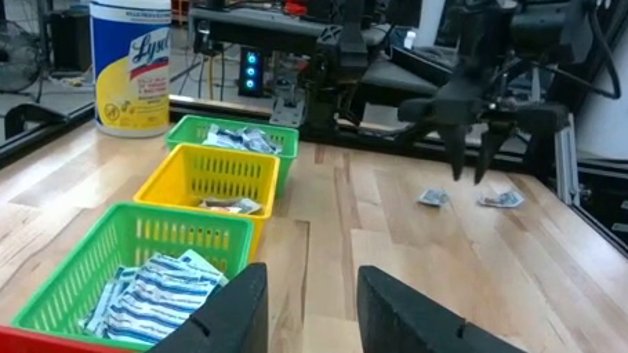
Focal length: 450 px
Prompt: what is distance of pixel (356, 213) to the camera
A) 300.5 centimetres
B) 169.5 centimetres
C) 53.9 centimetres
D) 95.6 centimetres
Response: C)

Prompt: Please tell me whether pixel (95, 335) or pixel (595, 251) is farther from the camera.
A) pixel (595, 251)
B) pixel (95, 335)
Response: A)

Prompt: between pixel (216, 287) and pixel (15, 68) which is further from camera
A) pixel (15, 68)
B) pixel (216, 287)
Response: A)

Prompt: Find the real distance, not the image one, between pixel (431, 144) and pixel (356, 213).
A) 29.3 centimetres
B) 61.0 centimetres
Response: A)

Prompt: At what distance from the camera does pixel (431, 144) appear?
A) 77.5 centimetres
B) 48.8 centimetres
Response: A)

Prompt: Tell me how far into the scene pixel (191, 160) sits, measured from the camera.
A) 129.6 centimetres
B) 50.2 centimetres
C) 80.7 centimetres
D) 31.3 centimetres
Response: B)

